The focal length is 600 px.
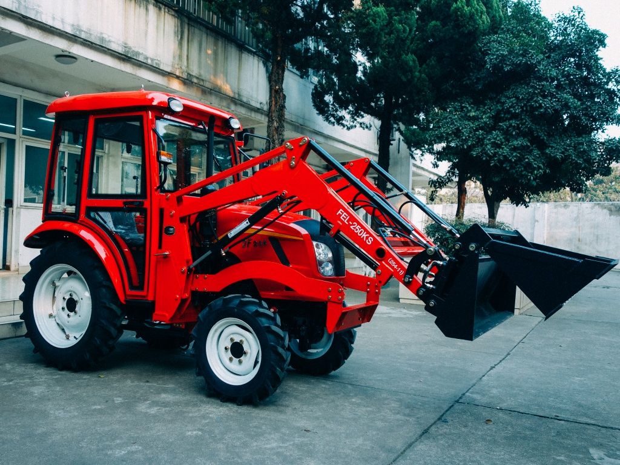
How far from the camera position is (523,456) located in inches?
160

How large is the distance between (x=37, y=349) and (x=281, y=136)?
7.13m

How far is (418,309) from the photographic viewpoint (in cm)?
1155

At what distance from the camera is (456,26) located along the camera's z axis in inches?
605

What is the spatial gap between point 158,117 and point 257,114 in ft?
27.3

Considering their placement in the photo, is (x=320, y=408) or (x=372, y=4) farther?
(x=372, y=4)

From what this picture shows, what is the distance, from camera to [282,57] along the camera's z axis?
1210 centimetres

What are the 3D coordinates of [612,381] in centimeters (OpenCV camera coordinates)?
(321, 158, 634)

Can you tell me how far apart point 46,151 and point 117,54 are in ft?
9.55

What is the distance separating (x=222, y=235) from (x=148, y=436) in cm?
203

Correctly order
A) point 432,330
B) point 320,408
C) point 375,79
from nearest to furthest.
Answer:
point 320,408, point 432,330, point 375,79

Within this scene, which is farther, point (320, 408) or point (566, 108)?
point (566, 108)

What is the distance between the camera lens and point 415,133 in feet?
50.9

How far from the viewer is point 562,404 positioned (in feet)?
17.6

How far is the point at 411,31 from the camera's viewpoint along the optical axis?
14273mm

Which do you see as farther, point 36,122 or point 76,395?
point 36,122

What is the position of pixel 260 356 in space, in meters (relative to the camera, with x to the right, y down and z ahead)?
(-0.41, 1.01, 4.85)

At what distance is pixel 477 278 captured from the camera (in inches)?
177

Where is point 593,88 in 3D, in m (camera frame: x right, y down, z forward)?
(7.75, -3.95, 16.36)

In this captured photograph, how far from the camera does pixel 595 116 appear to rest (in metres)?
16.0

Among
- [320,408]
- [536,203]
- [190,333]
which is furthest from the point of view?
[536,203]

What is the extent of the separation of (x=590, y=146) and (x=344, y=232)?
13504 millimetres

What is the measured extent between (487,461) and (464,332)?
937 millimetres
